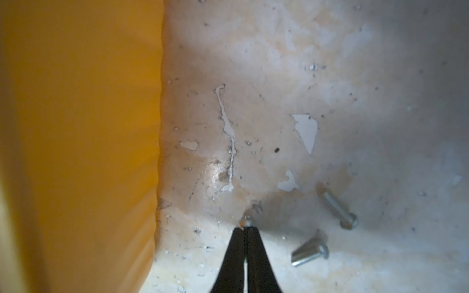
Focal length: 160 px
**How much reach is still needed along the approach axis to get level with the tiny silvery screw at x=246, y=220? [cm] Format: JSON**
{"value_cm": 0.9}

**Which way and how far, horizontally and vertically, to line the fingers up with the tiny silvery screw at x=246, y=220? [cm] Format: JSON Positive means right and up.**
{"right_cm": 0.1, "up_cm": 0.4}

